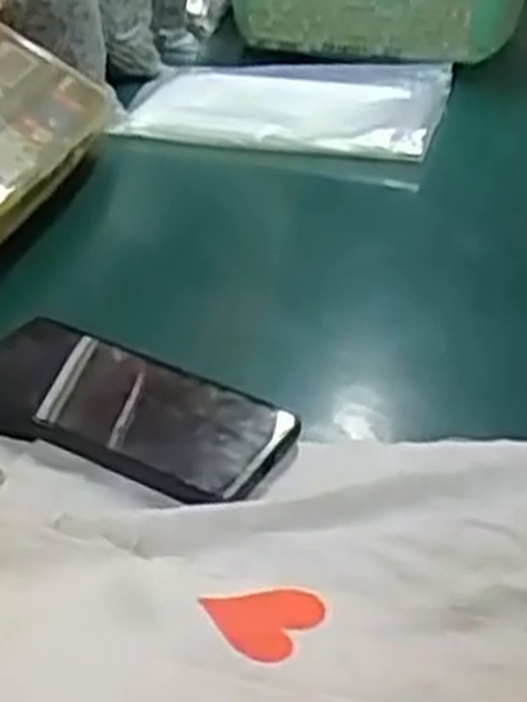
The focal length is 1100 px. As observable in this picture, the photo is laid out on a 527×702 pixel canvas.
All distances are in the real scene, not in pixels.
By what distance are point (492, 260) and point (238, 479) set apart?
0.277 m

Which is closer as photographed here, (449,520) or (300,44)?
(449,520)

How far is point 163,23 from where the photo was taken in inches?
41.13

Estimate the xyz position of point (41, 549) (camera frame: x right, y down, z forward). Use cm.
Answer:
(-9.0, 8.1, 43.6)

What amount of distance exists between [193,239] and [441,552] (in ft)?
1.216

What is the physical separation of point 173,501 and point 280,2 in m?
0.687

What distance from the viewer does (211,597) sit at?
1.401ft

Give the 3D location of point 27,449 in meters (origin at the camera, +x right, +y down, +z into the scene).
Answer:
(-0.111, 0.047, 0.506)

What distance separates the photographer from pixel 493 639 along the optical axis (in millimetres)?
421

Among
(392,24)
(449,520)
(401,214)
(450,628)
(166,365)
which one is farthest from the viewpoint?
(392,24)

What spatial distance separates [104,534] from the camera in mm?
443

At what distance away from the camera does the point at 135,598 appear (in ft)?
1.392

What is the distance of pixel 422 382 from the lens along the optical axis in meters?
0.588

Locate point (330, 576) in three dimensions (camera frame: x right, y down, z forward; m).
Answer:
(0.027, 0.091, 0.444)

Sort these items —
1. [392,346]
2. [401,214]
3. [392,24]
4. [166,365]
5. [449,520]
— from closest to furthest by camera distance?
[449,520], [166,365], [392,346], [401,214], [392,24]

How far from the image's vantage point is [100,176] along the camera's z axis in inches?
34.08

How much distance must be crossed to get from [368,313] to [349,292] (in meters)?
0.028

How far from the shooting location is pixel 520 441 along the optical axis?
1.743 feet

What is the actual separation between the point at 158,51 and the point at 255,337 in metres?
0.481

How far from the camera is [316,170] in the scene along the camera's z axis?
85.1 cm

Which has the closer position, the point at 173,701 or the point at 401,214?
the point at 173,701

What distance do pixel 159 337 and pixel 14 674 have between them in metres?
0.248

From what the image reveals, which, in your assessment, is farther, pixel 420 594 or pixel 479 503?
pixel 479 503
